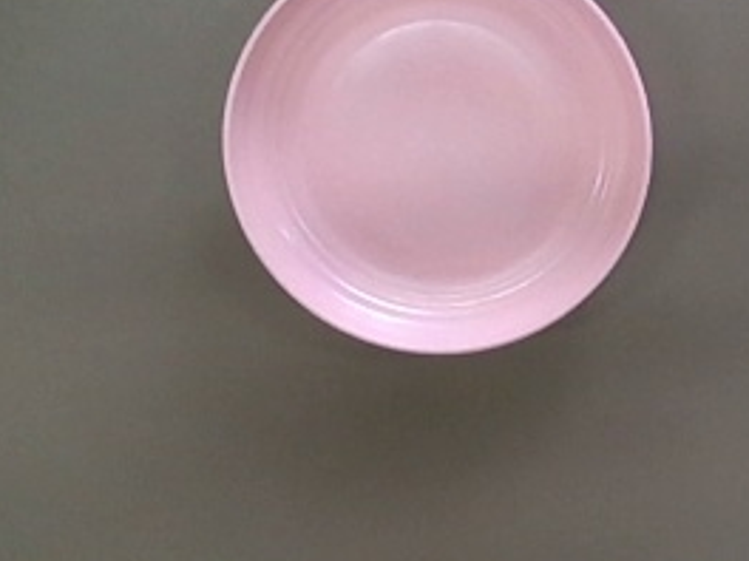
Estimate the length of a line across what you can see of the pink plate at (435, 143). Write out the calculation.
Real size ≈ 19.8 cm
Opposite edges: (222, 143), (651, 143)
Apparent size = 651 − 222 = 429 px
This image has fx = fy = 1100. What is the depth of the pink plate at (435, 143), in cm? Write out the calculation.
Depth = focal length × real size ÷ apparent size = 1100 × 19.8 ÷ 429 = 50.8 cm
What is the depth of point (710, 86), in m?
0.530
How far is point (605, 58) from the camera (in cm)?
50.8
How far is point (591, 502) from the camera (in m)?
0.585
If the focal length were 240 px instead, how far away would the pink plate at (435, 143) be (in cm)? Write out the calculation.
Depth = focal length × real size ÷ apparent size = 240 × 19.8 ÷ 429 = 11.1 cm
